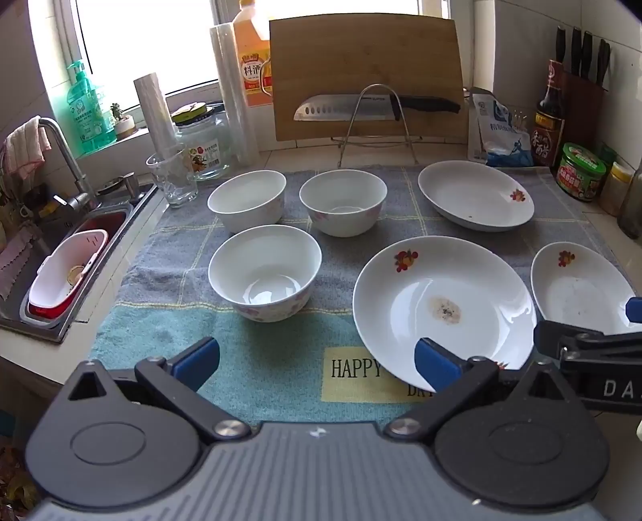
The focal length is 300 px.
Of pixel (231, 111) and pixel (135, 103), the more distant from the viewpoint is pixel (135, 103).
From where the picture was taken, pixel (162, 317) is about 30.5 cm away.
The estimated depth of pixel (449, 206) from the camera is 39.4 cm.
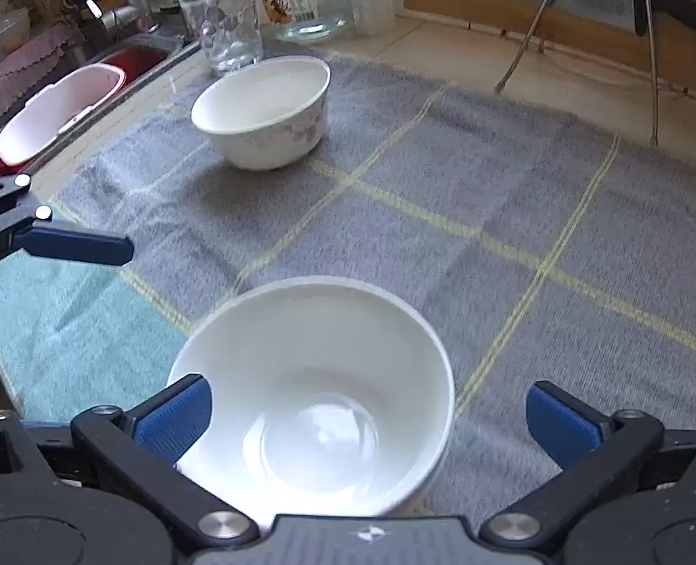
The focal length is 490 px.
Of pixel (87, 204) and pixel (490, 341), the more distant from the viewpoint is pixel (87, 204).
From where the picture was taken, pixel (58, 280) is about 33.0 cm away.
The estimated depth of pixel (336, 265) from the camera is 27.8 cm.
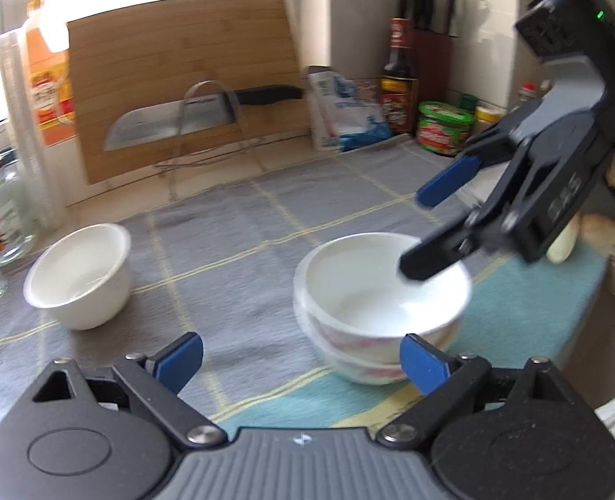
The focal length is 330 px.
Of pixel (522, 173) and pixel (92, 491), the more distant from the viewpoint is pixel (522, 173).
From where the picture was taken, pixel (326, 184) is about 45.0 cm away.
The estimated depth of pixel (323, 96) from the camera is 52.7 cm.
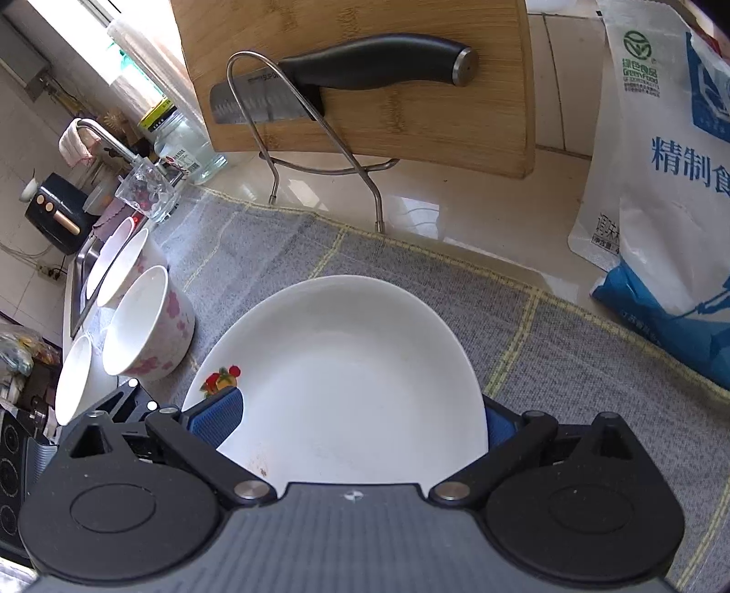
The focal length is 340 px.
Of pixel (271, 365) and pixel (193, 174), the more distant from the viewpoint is pixel (193, 174).
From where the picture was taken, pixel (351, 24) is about 13.5 cm away.
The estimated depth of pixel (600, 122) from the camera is 11.2 cm.
